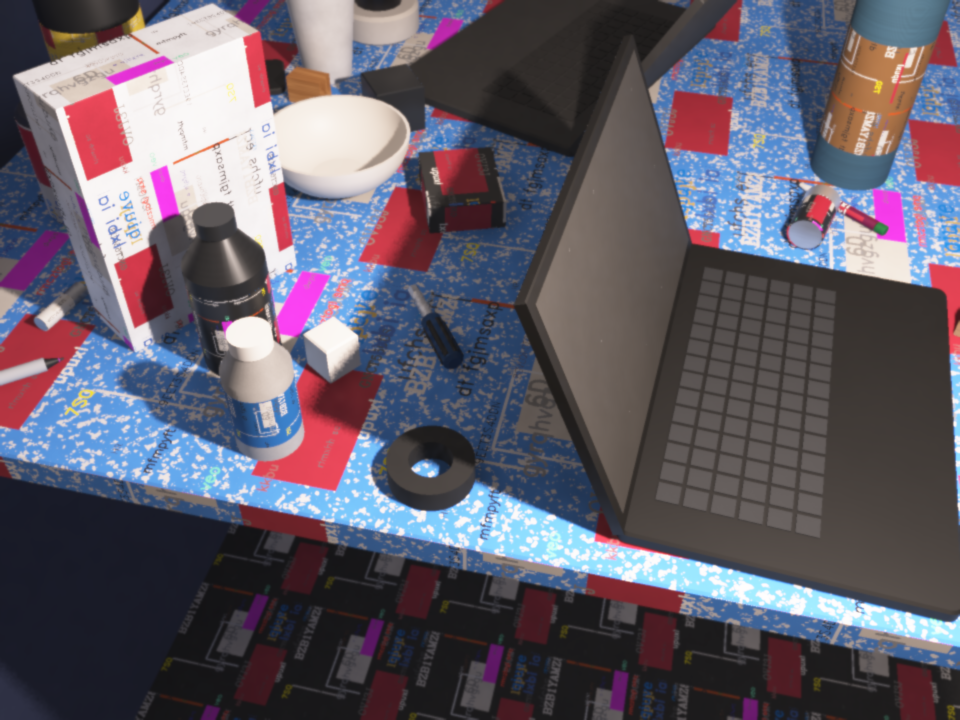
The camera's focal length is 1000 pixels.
<question>Calculate the distance from the screwdriver located at (437, 332) to the cube located at (397, 92). In inches, please.</question>
<answer>12.7</answer>
<question>How far from the camera would you say the bottle located at (225, 279) is? In inches, please.</question>
<answer>28.3</answer>
<question>Find the depth of the cube located at (397, 92). In inches, please.</question>
<answer>39.5</answer>
<question>From point (831, 580), how far is the bottle located at (225, 279)? In inches, please.</question>
<answer>18.2</answer>
<question>whether point (205, 718) is farther from the viewer than the screwdriver located at (437, 332)</question>
<answer>yes</answer>
<question>Find the depth of point (151, 83). In inches, please.</question>
<answer>27.1</answer>
